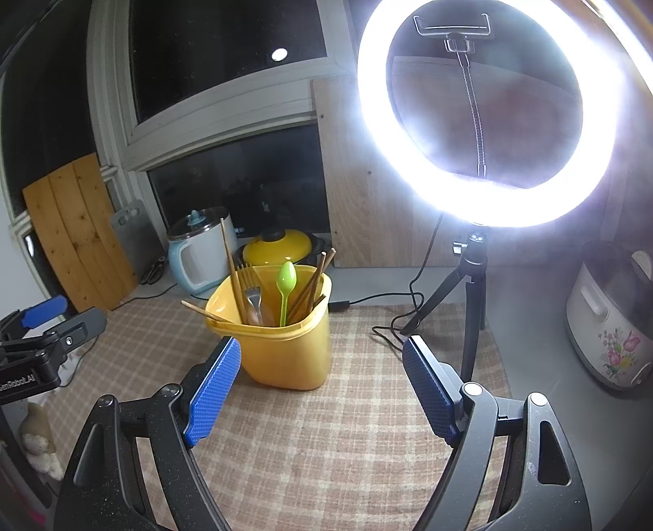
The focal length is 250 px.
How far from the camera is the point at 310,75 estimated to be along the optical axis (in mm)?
388

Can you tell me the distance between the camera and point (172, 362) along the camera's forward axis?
1.230 feet

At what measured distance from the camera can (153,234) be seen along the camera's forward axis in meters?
0.699

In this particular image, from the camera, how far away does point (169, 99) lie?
0.457 m

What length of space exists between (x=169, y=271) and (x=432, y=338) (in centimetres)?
71.6

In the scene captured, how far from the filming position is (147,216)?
2.188ft

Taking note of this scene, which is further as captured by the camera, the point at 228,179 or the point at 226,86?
the point at 228,179

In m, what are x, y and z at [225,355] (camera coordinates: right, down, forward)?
(-0.040, 0.035, 0.096)

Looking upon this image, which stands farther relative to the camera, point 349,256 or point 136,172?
point 136,172

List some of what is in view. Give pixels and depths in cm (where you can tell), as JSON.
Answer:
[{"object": "black tripod", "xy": [474, 262], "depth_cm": 23.0}, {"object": "metal fork", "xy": [251, 292], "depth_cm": 33.7}, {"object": "green spoon", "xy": [285, 288], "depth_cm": 30.6}, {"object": "flowered rice cooker", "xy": [612, 319]}, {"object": "yellow plastic holder", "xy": [286, 351], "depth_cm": 25.4}]

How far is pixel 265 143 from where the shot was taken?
21.41 inches

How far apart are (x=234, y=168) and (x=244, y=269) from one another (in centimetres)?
39.7

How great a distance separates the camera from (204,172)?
610mm

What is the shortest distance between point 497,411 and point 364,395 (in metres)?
0.270

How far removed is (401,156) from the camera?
0.232m

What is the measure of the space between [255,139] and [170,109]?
0.840 feet

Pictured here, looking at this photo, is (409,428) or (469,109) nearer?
(469,109)

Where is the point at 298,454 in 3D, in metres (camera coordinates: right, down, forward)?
(-0.028, 0.217, 0.240)
